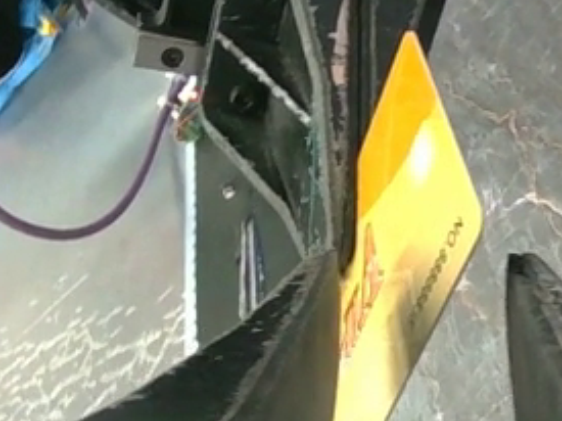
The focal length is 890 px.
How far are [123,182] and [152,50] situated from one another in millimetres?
461

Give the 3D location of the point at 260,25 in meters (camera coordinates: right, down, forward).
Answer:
(-0.004, -0.047, 0.224)

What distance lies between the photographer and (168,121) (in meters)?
0.673

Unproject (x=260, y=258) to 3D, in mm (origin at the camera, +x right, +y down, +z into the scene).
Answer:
(-9, 27, 509)

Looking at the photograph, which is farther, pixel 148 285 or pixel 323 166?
pixel 148 285

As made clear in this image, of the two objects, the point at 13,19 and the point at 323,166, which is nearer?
the point at 323,166

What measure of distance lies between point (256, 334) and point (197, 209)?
1.579 ft

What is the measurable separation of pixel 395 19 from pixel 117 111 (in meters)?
0.586

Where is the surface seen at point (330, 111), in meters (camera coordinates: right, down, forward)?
(0.011, -0.021, 0.187)

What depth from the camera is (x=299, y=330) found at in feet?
0.358

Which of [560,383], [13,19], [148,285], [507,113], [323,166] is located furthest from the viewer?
[13,19]

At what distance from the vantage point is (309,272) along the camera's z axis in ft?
0.436

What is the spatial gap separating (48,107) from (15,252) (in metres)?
0.164

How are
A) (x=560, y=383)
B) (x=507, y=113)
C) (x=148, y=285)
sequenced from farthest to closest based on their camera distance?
(x=148, y=285) > (x=507, y=113) > (x=560, y=383)

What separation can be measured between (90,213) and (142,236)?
9.7 centimetres

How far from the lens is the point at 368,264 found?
16.7 centimetres

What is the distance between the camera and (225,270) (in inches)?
20.98

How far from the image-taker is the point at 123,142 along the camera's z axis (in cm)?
72.6

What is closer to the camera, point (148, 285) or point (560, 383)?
point (560, 383)

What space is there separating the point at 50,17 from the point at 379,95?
826 mm

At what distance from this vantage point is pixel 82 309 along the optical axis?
0.659 metres

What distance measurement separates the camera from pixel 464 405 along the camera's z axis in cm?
36.1

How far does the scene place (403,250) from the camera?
154 mm
